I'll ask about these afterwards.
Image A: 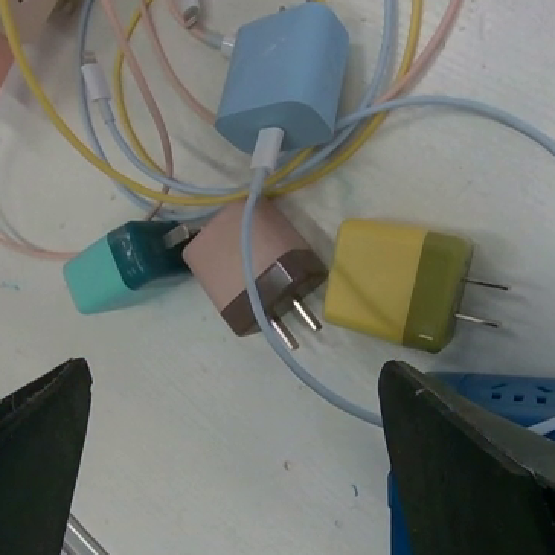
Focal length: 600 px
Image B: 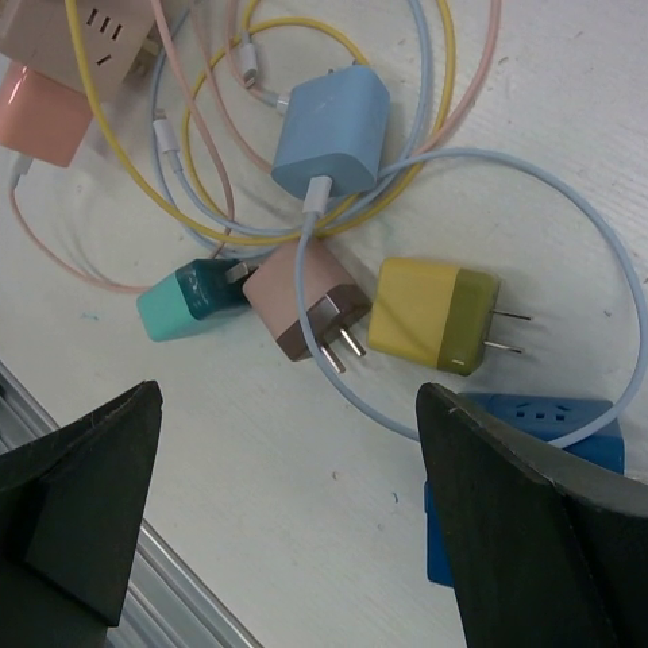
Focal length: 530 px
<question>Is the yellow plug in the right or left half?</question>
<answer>right</answer>
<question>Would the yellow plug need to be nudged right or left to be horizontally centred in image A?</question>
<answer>left</answer>
